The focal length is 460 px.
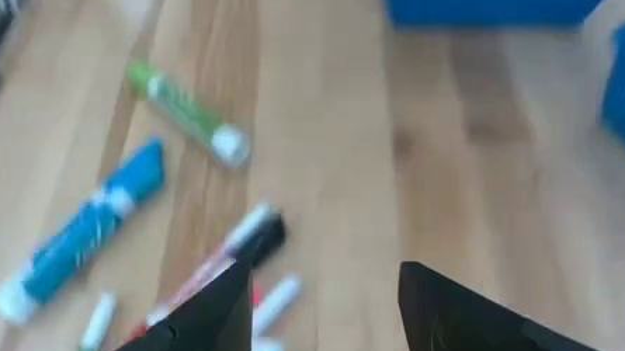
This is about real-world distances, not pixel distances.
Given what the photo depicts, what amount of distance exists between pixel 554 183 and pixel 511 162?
2.4 cm

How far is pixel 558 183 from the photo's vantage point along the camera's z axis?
0.26 m

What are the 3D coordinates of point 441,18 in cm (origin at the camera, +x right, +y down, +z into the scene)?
(8.7, -10.6, 32.2)

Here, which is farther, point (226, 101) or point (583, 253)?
point (226, 101)

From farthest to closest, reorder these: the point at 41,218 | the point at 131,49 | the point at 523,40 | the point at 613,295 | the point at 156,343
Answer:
the point at 131,49 > the point at 523,40 > the point at 41,218 > the point at 613,295 > the point at 156,343

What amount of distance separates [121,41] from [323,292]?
0.27 metres

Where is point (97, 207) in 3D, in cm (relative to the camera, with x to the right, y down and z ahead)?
(-12.5, 1.8, 25.7)

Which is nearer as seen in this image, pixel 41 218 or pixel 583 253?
pixel 583 253

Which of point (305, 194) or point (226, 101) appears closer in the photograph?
point (305, 194)

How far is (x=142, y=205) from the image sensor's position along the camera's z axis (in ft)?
0.91

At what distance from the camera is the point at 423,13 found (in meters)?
0.32

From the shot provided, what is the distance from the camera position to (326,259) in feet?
0.81

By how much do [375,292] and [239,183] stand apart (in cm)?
10.5

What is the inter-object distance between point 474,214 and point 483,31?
0.14 meters

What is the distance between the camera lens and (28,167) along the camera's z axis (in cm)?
30.2

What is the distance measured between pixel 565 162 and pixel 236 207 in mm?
188

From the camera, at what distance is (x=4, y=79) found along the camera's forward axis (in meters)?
0.35

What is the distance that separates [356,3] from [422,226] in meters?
0.19

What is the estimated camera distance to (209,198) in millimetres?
274

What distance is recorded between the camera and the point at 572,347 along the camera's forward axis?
66mm

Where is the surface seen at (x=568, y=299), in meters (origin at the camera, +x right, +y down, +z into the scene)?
(0.122, 0.060, 0.223)

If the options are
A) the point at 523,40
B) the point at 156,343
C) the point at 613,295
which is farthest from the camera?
the point at 523,40

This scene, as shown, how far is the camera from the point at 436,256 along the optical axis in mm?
241
